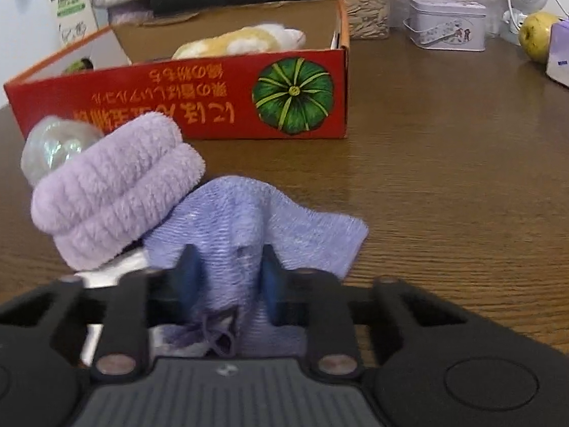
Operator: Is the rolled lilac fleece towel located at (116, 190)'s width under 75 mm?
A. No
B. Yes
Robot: B.
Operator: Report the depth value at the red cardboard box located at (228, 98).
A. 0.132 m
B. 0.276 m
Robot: B.
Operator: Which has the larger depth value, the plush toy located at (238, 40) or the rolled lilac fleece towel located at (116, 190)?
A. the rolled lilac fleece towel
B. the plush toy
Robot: B.
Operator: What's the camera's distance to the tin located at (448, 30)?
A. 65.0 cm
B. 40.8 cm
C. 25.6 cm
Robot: B.
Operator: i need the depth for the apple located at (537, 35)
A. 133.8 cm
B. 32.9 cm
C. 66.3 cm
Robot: B.
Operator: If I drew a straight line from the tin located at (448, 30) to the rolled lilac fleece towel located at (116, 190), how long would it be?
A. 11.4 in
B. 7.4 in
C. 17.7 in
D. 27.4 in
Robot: C.
